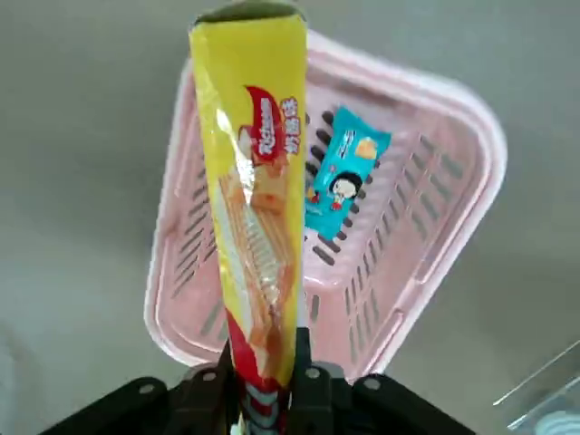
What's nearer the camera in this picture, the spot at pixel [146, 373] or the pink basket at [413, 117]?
The pink basket at [413, 117].
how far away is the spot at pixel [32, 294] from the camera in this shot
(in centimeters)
50.9 cm.
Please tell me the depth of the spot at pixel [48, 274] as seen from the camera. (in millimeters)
488 mm.
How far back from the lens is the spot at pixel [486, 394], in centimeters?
47.0 cm.
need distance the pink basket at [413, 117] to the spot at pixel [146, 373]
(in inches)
20.8 in.
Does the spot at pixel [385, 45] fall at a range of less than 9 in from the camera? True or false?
False.
